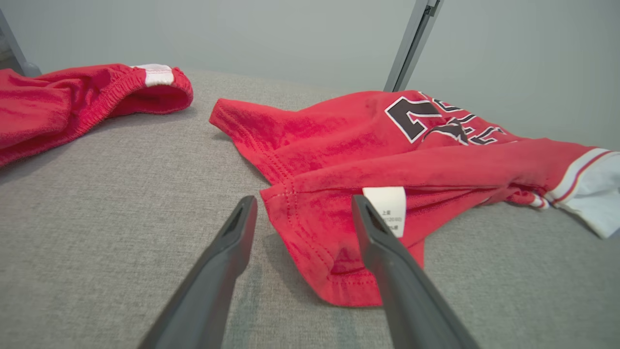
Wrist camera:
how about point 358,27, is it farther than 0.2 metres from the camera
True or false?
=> True.
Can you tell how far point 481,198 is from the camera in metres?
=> 0.178 metres.
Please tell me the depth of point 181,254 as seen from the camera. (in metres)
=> 0.138 metres.
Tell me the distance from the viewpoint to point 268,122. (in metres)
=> 0.201 metres.
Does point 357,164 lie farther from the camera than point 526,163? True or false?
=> False.
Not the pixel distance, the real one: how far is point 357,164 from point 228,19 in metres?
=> 0.593 metres.
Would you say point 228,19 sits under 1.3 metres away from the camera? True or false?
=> True.
